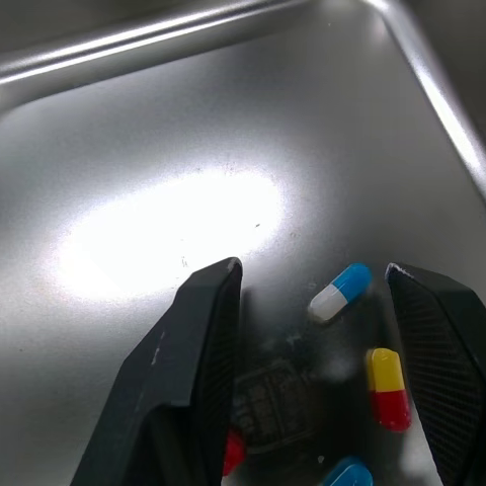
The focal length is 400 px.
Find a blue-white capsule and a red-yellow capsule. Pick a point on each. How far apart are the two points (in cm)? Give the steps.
Blue-white capsule: pixel (341, 293), depth ~ 11.2 cm
Red-yellow capsule: pixel (389, 387), depth ~ 10.1 cm
Difference across the image ~ 2.6 cm
Depth difference = 11.2 - 10.1 = 1.1 cm
Distance = sqrt(difference across the image**2 + depth difference**2) = sqrt(2.6**2 + 1.1**2) = 2.8 cm
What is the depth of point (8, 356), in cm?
10.7
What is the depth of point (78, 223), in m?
0.119
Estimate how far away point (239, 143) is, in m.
0.128
